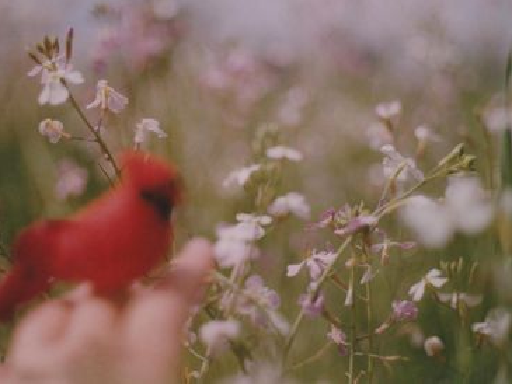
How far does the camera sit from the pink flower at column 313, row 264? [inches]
18.8 in

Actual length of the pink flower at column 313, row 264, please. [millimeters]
23 mm

